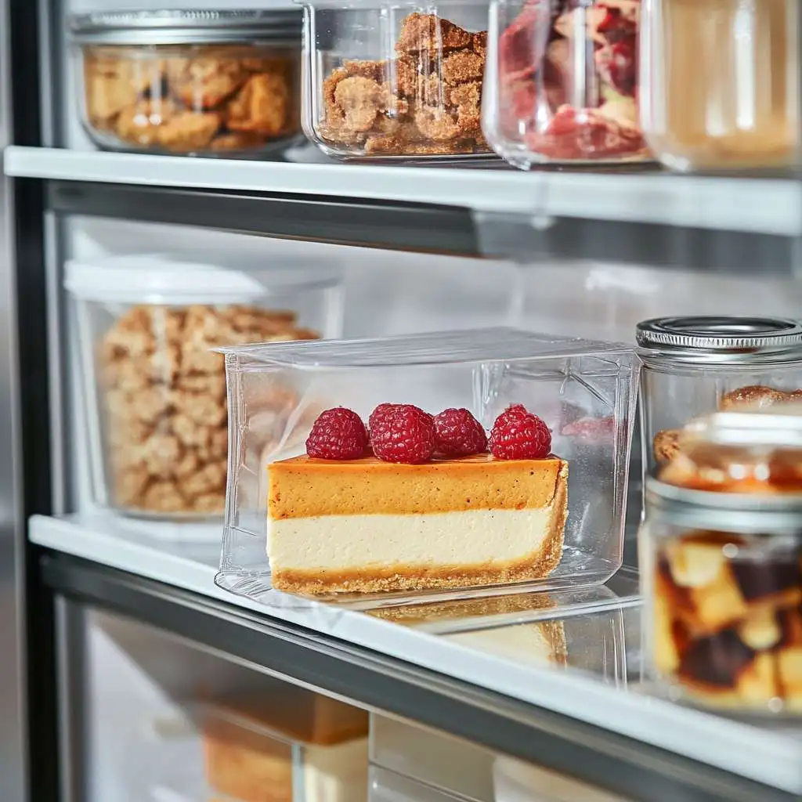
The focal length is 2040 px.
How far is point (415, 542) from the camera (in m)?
0.777
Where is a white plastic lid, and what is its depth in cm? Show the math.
Location: (189, 279)
Edge pixels: (64, 279), (338, 277)
Size in the image = √((338 − 64)² + (279 − 277)²) = 274 px
Actual size ≈ 12.2 cm
Depth = focal length × actual size ÷ size in the image = 2040 × 12.2 ÷ 274 = 90.8 cm
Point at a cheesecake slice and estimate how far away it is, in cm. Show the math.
Location: (413, 524)
Edge pixels: (269, 529), (565, 516)
Size in the image = √((565 − 269)² + (529 − 516)²) = 296 px
Actual size ≈ 11.3 cm
Depth = focal length × actual size ÷ size in the image = 2040 × 11.3 ÷ 296 = 77.9 cm
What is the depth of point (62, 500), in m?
0.983
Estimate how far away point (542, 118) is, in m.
0.705
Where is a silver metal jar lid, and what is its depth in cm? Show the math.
Location: (186, 27)
Edge pixels: (69, 27), (301, 26)
Size in the image = √((301 − 69)² + (27 − 26)²) = 232 px
Actual size ≈ 10.0 cm
Depth = focal length × actual size ÷ size in the image = 2040 × 10.0 ÷ 232 = 87.9 cm
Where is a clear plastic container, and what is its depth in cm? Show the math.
Location: (453, 492)
Edge pixels: (228, 495), (629, 446)
Size in the image = √((629 − 228)² + (495 − 446)²) = 404 px
Actual size ≈ 15.6 cm
Depth = focal length × actual size ÷ size in the image = 2040 × 15.6 ÷ 404 = 78.8 cm
